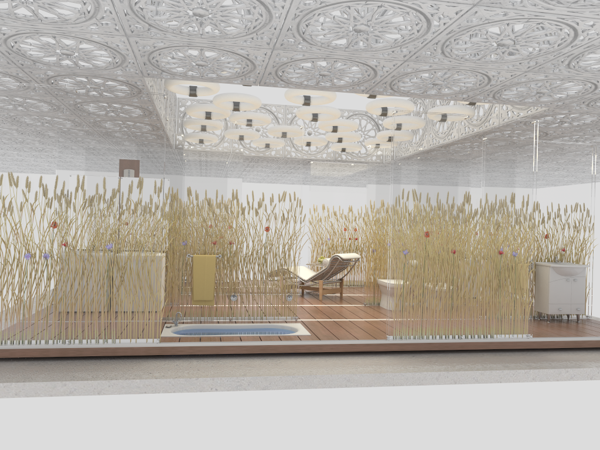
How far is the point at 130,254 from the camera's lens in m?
5.35

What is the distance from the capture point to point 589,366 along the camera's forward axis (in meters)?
5.62

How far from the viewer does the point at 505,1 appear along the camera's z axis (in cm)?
344

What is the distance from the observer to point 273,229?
6.87 meters

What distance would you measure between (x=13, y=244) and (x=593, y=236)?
7.66 m

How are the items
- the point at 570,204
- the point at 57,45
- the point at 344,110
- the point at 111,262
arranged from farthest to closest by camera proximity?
1. the point at 344,110
2. the point at 570,204
3. the point at 111,262
4. the point at 57,45

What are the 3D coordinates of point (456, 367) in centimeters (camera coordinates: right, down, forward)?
(164, 149, 545)

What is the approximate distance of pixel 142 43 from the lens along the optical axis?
4.45 metres

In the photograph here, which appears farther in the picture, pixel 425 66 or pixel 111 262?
pixel 111 262

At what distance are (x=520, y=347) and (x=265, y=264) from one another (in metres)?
3.29

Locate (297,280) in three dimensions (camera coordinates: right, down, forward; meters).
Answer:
(-0.03, 0.74, 6.94)

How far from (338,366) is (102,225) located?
2816mm

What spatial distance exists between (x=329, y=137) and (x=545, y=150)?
13.3ft

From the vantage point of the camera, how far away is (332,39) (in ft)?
13.9

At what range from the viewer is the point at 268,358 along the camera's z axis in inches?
220

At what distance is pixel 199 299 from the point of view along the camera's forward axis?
6.62 meters

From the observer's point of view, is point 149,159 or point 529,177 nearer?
point 149,159

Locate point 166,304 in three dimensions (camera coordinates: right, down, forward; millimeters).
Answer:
(-1701, 1021, 6632)

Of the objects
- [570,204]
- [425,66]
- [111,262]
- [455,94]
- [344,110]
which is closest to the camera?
[425,66]

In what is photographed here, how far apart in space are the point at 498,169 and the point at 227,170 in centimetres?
334

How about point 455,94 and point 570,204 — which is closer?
point 455,94

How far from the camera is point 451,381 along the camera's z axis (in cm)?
527

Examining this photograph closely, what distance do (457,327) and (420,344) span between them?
49cm
